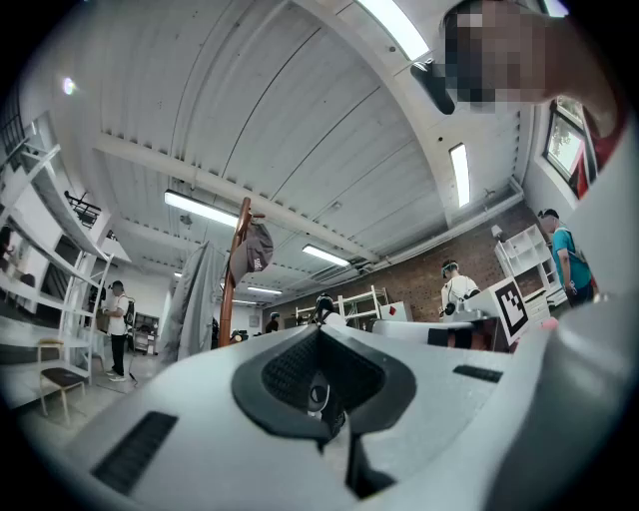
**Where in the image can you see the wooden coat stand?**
(228, 300)

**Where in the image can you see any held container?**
held container not found

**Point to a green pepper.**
not in frame

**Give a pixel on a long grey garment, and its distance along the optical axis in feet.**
(195, 300), 1 foot

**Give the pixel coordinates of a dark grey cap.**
(252, 250)

